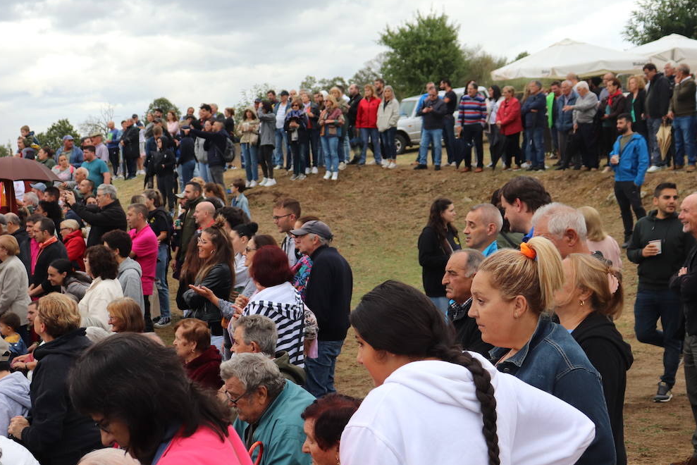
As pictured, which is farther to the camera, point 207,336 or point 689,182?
point 689,182

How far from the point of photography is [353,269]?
15506 millimetres

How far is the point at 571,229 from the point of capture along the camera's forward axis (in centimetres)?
457

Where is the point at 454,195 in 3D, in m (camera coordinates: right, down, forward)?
(2.43, -0.85, 18.27)

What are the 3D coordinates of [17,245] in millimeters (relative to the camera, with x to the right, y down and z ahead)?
(-3765, 148, 8729)

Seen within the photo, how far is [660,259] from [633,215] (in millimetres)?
7652

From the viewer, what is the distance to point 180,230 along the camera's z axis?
11.9 m

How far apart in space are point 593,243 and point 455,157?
44.6 feet

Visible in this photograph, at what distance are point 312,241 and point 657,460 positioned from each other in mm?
3250

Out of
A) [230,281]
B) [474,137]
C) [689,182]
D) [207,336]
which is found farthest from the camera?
[474,137]

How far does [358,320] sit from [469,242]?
12.7 ft

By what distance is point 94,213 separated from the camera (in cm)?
1036

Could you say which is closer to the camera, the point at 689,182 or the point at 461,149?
the point at 689,182

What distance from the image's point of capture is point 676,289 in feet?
21.0

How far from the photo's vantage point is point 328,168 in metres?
20.2

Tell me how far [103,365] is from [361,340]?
2.59ft

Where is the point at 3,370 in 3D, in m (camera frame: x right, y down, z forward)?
(-2.34, 0.94, 5.19)

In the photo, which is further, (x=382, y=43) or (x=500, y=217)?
(x=382, y=43)

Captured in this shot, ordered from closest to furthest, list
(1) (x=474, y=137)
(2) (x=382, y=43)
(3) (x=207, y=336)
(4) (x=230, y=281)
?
(3) (x=207, y=336)
(4) (x=230, y=281)
(1) (x=474, y=137)
(2) (x=382, y=43)

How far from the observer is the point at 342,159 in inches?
830

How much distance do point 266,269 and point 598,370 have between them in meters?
3.03

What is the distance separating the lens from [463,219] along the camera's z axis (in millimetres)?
17673

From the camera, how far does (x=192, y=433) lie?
2235 mm
